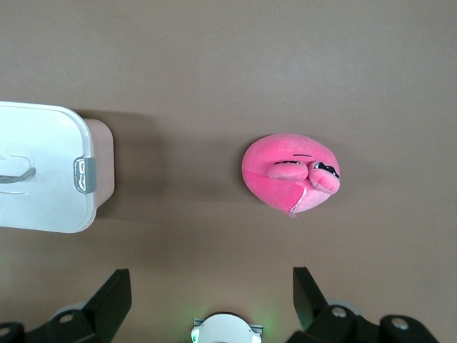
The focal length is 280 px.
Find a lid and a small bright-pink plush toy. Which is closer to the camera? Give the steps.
Lid: at (48, 186), depth: about 50.5 cm
Small bright-pink plush toy: at (290, 171), depth: about 42.3 cm
Comparison: 42.3 < 50.5
Closer: small bright-pink plush toy
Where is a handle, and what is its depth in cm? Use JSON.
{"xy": [5, 179], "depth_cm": 50.1}
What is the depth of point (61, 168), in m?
0.495
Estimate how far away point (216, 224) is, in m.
0.667
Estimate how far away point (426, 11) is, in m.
0.520
